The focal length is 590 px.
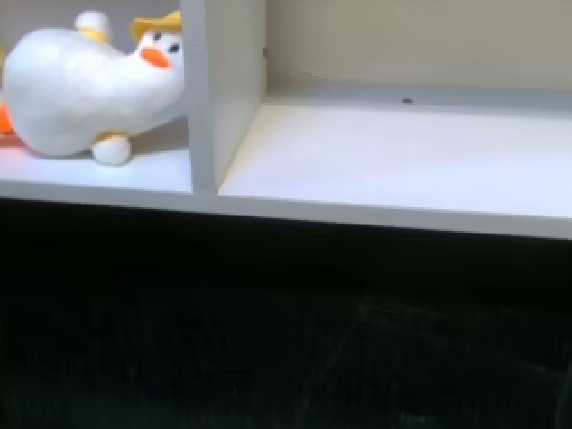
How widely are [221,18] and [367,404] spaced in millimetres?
217

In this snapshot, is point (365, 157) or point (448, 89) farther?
point (448, 89)

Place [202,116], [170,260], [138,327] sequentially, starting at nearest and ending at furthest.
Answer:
[202,116]
[138,327]
[170,260]

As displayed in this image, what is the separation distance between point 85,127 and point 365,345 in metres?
0.207

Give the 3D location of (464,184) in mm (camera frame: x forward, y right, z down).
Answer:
(336, 101, -17)

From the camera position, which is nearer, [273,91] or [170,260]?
[170,260]

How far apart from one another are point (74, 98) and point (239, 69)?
9.9 centimetres

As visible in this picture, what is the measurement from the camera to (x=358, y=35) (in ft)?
1.509

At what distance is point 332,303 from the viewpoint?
38.3cm

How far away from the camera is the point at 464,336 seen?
1.172 ft

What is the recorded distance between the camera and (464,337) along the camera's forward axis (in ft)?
1.167

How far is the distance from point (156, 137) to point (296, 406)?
0.186 meters

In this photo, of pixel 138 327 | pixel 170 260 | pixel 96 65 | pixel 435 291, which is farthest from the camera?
pixel 170 260

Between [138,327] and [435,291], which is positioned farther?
[435,291]

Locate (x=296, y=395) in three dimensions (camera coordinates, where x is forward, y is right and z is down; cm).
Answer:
(31.8, 0.6, 9.5)

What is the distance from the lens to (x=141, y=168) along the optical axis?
35.0cm

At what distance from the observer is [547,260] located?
418 millimetres

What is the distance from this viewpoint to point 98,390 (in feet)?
1.055

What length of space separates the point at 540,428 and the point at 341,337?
0.372 feet

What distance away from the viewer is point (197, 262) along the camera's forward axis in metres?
0.424

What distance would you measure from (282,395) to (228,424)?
0.033m

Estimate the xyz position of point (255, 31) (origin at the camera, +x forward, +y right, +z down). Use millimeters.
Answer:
(408, -22, -129)

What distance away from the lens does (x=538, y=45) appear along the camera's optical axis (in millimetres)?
450
